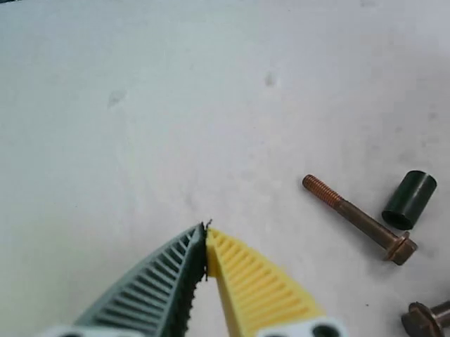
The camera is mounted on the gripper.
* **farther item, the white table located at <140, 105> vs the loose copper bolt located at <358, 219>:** white table
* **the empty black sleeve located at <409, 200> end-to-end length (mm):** 37
